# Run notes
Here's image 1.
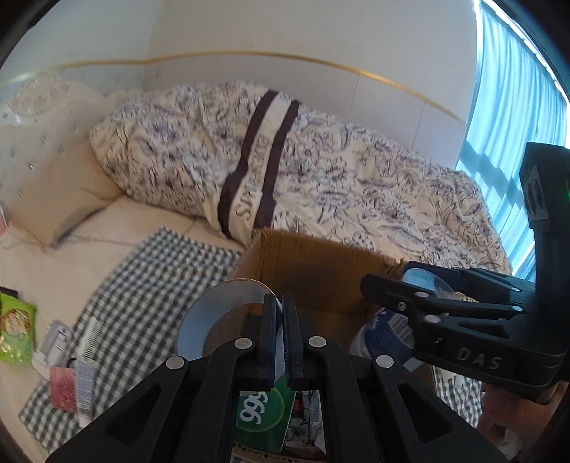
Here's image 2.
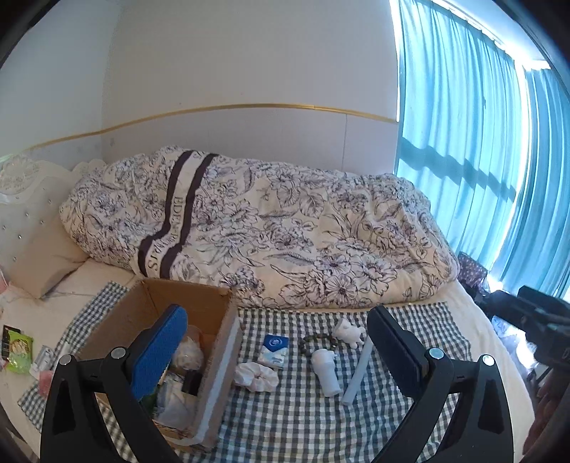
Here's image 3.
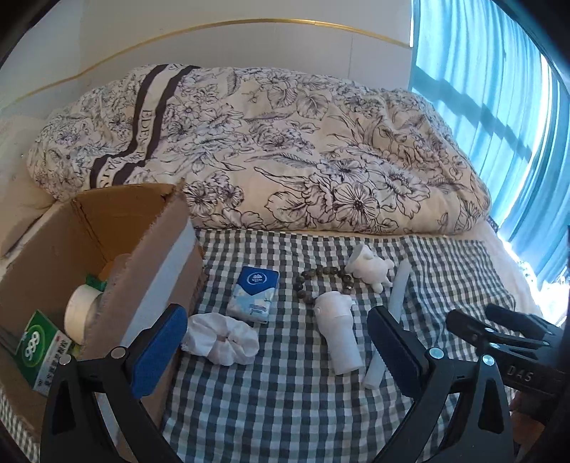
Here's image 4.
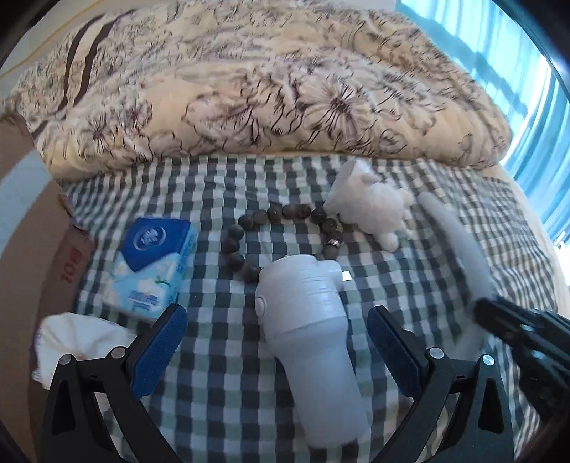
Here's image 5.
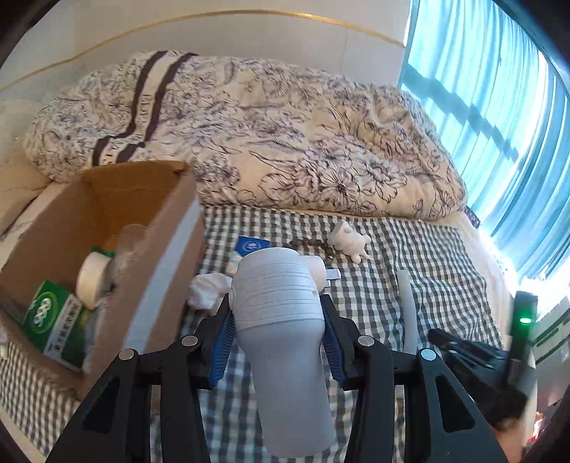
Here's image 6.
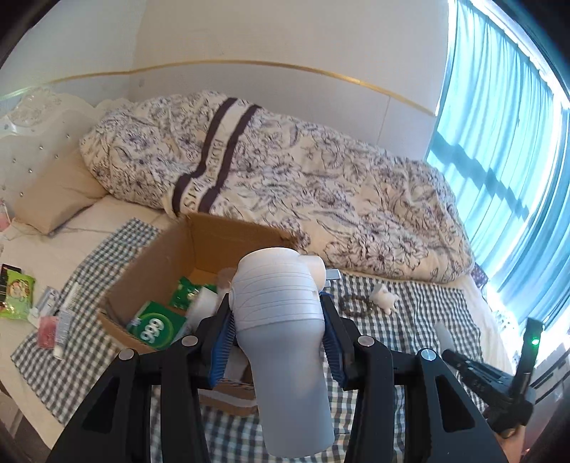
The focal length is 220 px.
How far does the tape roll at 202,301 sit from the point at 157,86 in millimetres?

1512

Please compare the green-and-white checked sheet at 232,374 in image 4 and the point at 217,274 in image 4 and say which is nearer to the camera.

green-and-white checked sheet at 232,374 in image 4

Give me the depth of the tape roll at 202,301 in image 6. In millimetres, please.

314

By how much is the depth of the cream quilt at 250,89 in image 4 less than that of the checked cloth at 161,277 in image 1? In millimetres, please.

196

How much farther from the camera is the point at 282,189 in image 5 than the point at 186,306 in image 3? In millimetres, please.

184

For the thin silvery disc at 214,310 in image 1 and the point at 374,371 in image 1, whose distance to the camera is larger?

thin silvery disc at 214,310 in image 1

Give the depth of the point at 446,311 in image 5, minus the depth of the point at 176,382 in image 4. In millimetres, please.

192

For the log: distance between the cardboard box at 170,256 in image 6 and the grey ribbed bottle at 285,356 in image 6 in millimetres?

351

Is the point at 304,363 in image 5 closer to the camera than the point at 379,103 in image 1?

Yes.

